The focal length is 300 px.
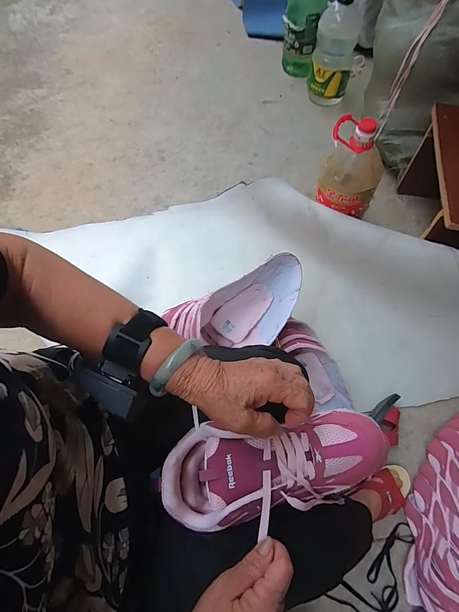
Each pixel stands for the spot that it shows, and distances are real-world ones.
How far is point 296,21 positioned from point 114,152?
0.90m

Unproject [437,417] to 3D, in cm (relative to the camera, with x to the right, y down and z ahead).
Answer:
(54.5, 29.6, 73.0)

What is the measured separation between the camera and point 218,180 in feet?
3.87

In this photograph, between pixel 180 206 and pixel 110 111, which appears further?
pixel 110 111

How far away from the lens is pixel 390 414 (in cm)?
66.7

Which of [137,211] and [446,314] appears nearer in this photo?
[446,314]

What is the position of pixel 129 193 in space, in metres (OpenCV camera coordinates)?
(-0.343, -0.380, 1.148)

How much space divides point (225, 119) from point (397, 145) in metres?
0.69

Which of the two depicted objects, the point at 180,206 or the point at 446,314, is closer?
the point at 446,314

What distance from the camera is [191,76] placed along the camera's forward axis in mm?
1472

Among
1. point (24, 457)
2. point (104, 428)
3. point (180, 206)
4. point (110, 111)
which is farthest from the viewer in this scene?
point (110, 111)

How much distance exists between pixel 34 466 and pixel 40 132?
1484 mm

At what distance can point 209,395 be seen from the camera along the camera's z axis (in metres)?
0.26

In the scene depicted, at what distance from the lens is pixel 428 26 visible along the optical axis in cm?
88.1

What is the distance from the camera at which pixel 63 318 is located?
10.82 inches

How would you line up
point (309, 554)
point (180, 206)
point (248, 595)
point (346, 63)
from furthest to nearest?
point (346, 63), point (180, 206), point (309, 554), point (248, 595)

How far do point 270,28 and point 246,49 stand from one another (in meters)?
0.20

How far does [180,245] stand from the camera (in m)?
1.03

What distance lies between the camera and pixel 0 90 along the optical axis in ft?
4.83

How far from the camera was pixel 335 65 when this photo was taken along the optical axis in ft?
4.08

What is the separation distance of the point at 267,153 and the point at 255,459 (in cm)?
118.5

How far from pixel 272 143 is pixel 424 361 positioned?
0.98 meters

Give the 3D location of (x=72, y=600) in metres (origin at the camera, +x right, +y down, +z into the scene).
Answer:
(-0.125, 0.237, 0.228)
